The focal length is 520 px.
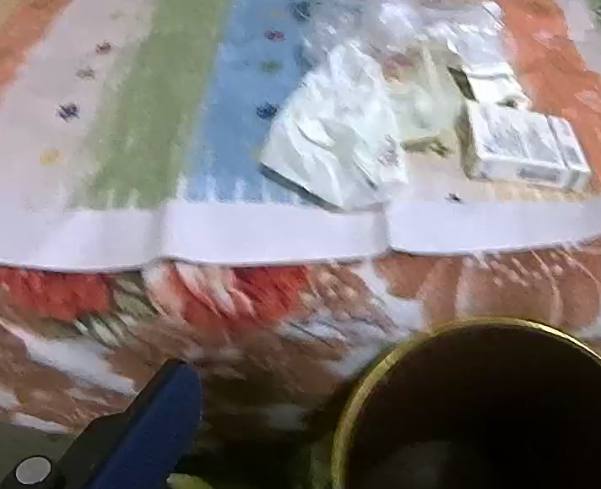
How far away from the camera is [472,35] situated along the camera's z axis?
46.2 centimetres

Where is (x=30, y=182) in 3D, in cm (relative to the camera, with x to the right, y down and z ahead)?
(-22.3, -4.7, 38.0)

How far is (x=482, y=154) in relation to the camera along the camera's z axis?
1.188 feet

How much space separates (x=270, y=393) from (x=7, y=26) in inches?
21.05

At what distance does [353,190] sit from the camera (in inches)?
14.00

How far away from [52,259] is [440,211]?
0.938 feet

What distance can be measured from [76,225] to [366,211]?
216 millimetres

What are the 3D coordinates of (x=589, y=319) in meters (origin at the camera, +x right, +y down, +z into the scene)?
(0.227, 0.063, 0.363)

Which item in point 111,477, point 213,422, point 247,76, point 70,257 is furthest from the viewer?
point 213,422

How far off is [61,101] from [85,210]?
5.64 inches

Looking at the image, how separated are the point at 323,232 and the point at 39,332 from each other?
248mm

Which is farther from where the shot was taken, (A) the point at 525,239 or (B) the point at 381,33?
(B) the point at 381,33

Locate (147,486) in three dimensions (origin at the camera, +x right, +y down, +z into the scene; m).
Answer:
(-0.031, 0.045, 0.089)

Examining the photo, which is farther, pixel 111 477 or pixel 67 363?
pixel 67 363

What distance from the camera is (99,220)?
365 mm

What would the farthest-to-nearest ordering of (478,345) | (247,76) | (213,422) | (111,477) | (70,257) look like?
(213,422), (247,76), (478,345), (70,257), (111,477)

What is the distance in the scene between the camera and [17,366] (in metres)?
0.44

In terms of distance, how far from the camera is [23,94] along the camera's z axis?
446 mm

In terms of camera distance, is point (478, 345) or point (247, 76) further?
point (247, 76)

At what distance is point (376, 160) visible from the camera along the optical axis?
360 millimetres

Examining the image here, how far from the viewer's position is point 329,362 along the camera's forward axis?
401mm

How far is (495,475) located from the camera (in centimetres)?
52.3

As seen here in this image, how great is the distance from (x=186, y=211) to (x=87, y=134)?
0.443 ft
